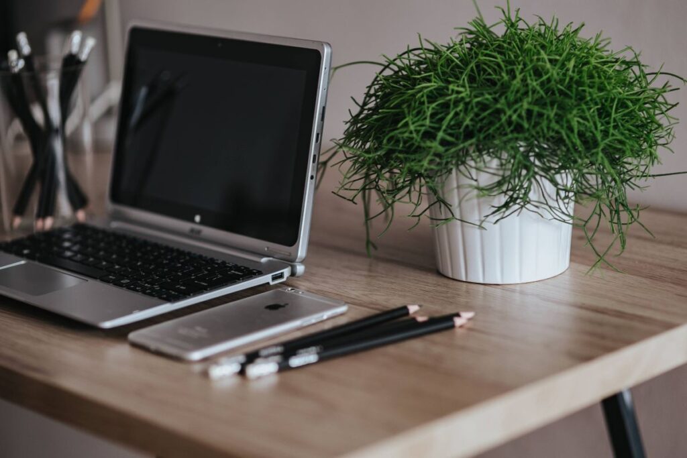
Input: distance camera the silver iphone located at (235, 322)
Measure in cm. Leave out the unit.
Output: 77.7
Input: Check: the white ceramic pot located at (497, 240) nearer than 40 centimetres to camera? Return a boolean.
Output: False
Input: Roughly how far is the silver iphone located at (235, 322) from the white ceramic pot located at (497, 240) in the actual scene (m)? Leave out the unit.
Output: 0.183
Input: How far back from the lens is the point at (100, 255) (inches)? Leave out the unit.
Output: 36.1
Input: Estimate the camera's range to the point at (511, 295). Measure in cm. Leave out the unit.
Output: 83.0
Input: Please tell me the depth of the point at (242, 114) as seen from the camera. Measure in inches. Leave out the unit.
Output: 37.1
